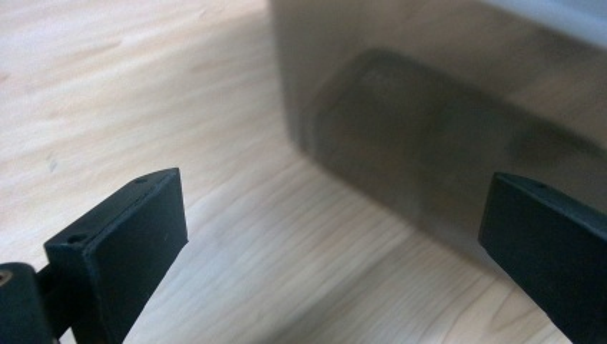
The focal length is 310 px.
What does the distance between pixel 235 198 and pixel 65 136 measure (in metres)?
0.112

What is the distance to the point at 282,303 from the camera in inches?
5.56

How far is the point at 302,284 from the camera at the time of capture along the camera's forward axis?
14.6 cm

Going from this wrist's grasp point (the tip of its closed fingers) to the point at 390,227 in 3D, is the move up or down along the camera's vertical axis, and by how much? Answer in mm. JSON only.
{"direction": "down", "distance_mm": 21}

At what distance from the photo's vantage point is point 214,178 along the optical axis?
0.174 meters

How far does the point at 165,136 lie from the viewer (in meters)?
0.187

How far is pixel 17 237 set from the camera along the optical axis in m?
0.152

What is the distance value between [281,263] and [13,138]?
17.5 cm

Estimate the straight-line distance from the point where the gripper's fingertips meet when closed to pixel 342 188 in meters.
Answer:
0.061

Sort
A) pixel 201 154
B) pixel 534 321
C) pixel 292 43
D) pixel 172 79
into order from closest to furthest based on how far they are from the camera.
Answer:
pixel 534 321 < pixel 201 154 < pixel 172 79 < pixel 292 43

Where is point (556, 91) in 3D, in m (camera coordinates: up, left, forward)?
(0.058, -0.179, 0.219)

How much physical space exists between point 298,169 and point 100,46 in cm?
17.8

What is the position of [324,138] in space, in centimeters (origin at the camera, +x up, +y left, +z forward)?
(2.1, -1.3, 19.2)

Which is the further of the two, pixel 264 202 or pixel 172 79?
pixel 172 79

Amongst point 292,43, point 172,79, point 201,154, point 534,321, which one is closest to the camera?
point 534,321

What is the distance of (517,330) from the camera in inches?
5.41

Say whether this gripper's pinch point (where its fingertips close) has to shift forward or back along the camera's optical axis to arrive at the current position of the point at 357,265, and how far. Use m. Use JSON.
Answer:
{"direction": "forward", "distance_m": 0.038}

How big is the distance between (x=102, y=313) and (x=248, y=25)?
0.238 metres

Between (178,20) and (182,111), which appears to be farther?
(178,20)

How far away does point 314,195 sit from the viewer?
171 millimetres

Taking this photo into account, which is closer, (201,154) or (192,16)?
(201,154)

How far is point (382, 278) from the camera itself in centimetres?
14.9

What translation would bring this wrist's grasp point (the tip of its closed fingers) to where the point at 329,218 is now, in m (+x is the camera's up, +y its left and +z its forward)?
(-0.017, -0.004, 0.050)

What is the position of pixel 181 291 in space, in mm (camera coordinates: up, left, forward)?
(-55, 56, 142)

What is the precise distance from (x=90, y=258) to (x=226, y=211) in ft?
0.355

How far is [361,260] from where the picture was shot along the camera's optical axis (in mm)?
153

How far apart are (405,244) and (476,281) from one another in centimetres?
3.6
